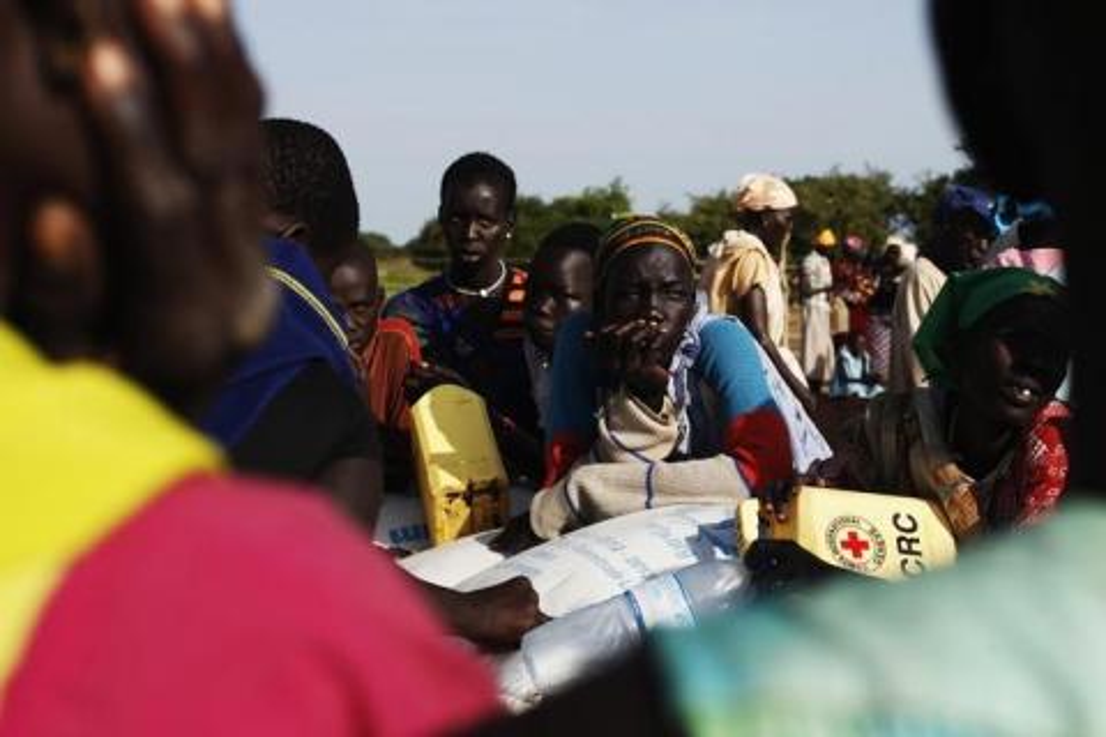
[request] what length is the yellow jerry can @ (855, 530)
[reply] 1.0 feet.
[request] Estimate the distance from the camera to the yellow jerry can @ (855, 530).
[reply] 13.0 feet.
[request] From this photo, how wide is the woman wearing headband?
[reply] 1.5 feet.
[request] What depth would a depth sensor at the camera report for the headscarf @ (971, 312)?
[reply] 13.6 feet.
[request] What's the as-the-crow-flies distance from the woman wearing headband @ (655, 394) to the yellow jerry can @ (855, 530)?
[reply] 1.8 feet.
